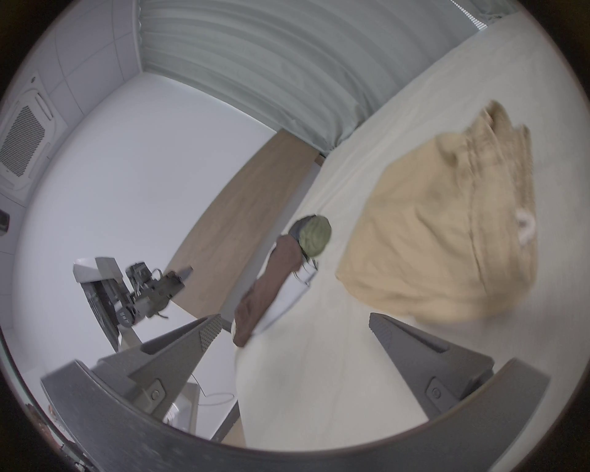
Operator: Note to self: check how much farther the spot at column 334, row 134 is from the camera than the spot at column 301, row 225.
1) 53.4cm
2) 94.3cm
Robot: 1)
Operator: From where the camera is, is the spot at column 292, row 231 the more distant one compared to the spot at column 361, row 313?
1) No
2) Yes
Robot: 2)
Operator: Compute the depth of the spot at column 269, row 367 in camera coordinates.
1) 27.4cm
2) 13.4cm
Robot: 1)
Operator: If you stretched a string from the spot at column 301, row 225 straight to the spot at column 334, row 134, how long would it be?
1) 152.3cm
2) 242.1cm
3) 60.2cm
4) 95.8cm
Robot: 4)
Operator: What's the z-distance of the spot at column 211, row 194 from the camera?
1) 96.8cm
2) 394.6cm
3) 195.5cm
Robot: 1)
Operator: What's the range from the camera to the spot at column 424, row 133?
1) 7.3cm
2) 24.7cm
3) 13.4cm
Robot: 2)
